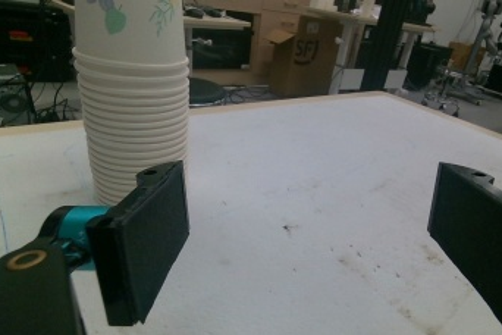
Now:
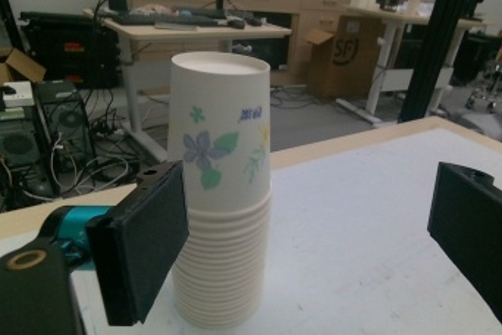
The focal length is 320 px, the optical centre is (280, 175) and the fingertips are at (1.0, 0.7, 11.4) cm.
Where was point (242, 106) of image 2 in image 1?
out of view
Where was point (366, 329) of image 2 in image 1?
[287, 219]
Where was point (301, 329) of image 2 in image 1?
[224, 217]
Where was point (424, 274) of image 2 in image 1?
[351, 185]
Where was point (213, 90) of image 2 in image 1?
out of view
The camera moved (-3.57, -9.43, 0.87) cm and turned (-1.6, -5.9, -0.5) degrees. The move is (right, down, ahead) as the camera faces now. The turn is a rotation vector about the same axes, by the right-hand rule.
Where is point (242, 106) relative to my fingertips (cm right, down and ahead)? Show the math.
In image 1: out of view, so can't triangulate
Depth by eye ≈ 16.5 cm
Right of the camera = (x − centre x) × depth / focal length = (242 − 280) × 16.5 / 320 = -2.0 cm
Down from the camera = (y − centre y) × depth / focal length = (106 − 175) × 16.5 / 320 = -3.6 cm
From the fingertips = (right, down, depth) − fingertips = (-2.0, -3.6, 16.5) − (1.0, 0.7, 11.4) = (-3.0, -4.3, 5.1) cm
Is that point where the fingertips would close? no
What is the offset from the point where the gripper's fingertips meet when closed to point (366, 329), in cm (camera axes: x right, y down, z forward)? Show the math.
In image 1: (287, 219)
Lens distortion: small
Without the rotation = (287, 219) rotated by (1.6, 5.9, 0.5) degrees = (320, 210)
Parallax in y = 210 − 329 = -119 px
Pixels from centre = 210 − 175 = 35 px
Depth = (focal length × move down − pixels from centre × move ahead) / parallax = (320 × (-9.43) − 35 × 0.87) / (-119) = (-3017.6 − 30.45) / (-119) = -3048.05 / (-119) = 25.6 cm
Right of the camera = (x − centre x) × depth / focal length = (366 − 280) × 25.6 / 320 = 6.9 cm
Down from the camera = (y − centre y) × depth / focal length = (329 − 175) × 25.6 / 320 = 12.3 cm
From the fingertips = (right, down, depth) − fingertips = (6.9, 12.3, 25.6) − (1.0, 0.7, 11.4) = (5.9, 11.6, 14.2) cm
Is that point where the fingertips would close? no
